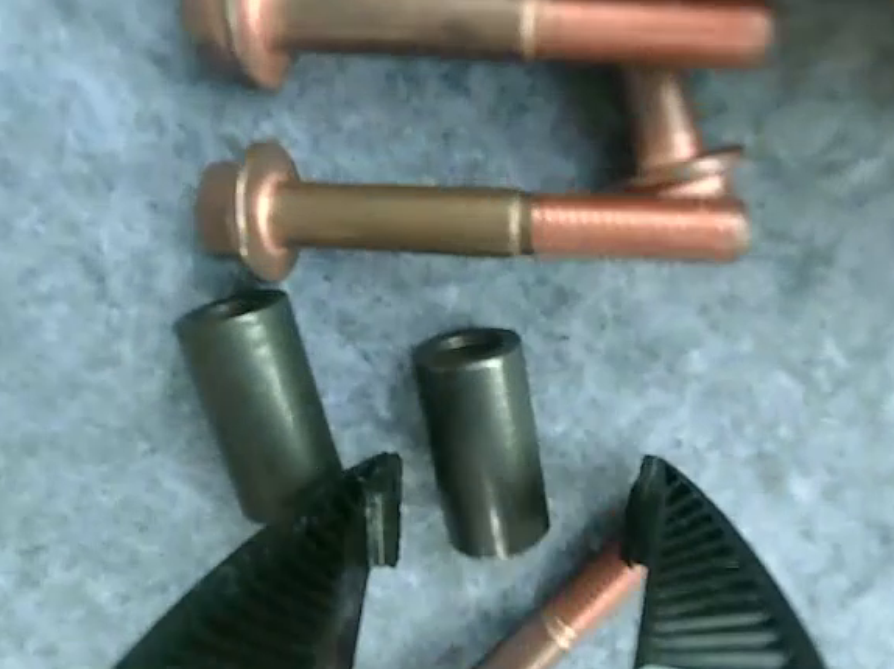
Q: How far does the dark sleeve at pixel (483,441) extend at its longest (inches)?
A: 1.5 in
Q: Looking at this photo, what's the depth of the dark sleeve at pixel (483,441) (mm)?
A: 108 mm
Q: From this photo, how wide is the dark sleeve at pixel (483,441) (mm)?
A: 17 mm
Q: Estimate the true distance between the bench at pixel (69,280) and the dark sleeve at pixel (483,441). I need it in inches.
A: 2.9 in
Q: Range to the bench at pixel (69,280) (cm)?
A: 11.6 cm
